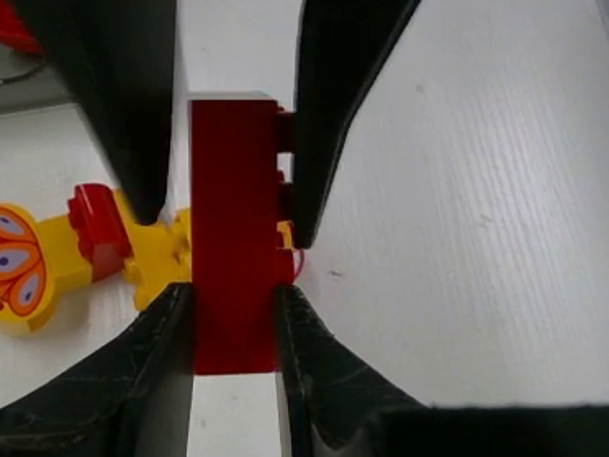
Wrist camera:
1. Estimate depth: the spot at pixel (x=272, y=456). (Unit: m)
The range from the camera to the spot at pixel (x=272, y=456) is 0.323 m.
2. Straight-line distance, the spot at pixel (x=272, y=456) to the spot at pixel (x=493, y=104) in m?
The segment joining the spot at pixel (x=272, y=456) and the spot at pixel (x=493, y=104) has a length of 0.230 m.
3. Please tell me whether the spot at pixel (x=493, y=104) or the spot at pixel (x=193, y=434) is farther from the camera.
As for the spot at pixel (x=493, y=104) and the spot at pixel (x=193, y=434), the farther away is the spot at pixel (x=493, y=104).
4. Which is farther away in this picture, the spot at pixel (x=121, y=431) or the spot at pixel (x=284, y=81)?
Depth comparison of the spot at pixel (x=121, y=431) and the spot at pixel (x=284, y=81): the farther is the spot at pixel (x=284, y=81).
5. Is the spot at pixel (x=90, y=305) more distant from the camera than 0.1 m? Write 1 for yes and 0 for no.
1
